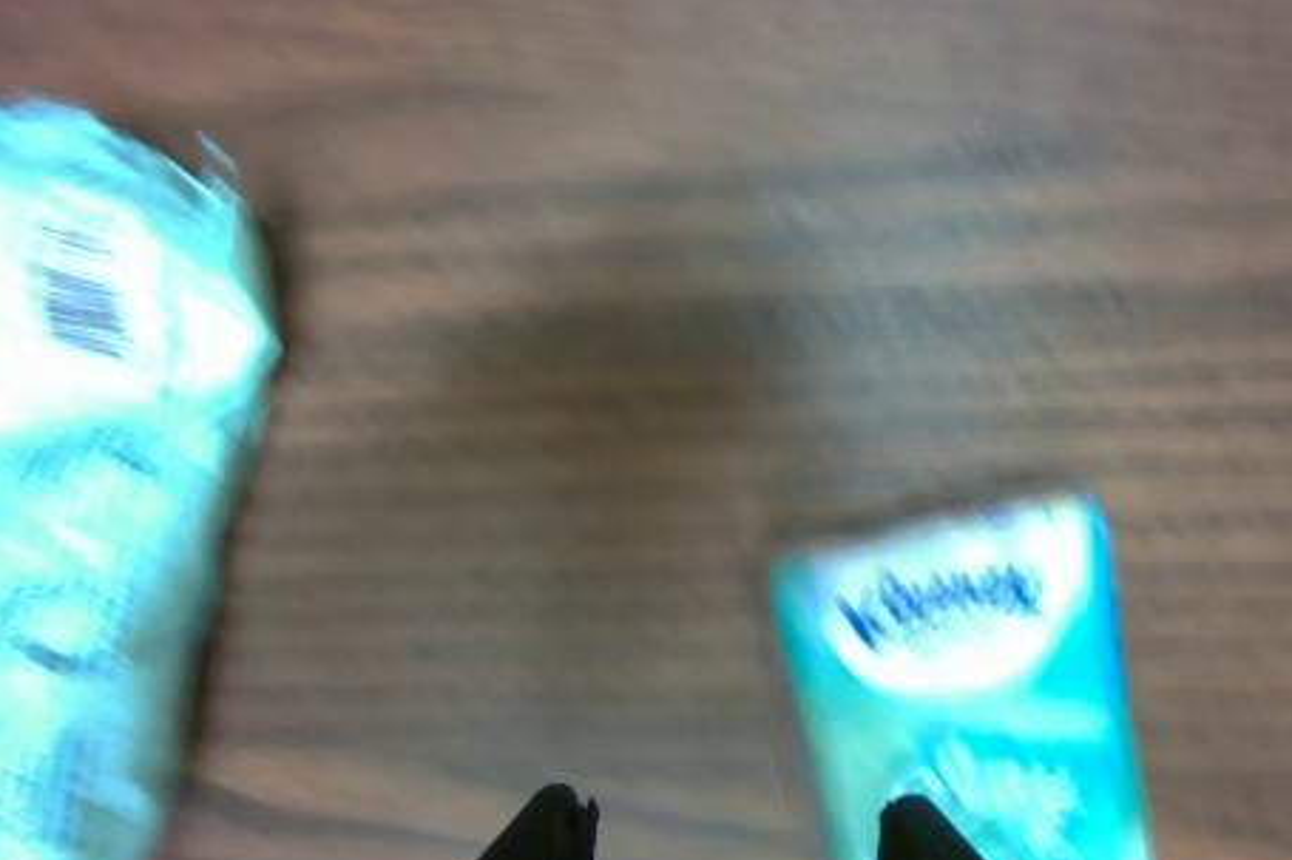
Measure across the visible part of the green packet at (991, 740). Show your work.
Actual size ≈ 5.7 cm
Edge pixels: (815, 767), (1129, 719)
Size in the image = √((1129 - 815)² + (767 - 719)²) = 318 px
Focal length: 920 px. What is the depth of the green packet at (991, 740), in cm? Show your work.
Distance = focal length × actual size / size in the image = 920 × 5.7 / 318 = 16.5 cm
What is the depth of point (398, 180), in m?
0.15
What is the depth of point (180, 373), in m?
0.14
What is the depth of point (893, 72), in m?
0.15
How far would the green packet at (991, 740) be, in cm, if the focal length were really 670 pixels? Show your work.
Distance = focal length × actual size / size in the image = 670 × 5.7 / 318 = 12.0 cm
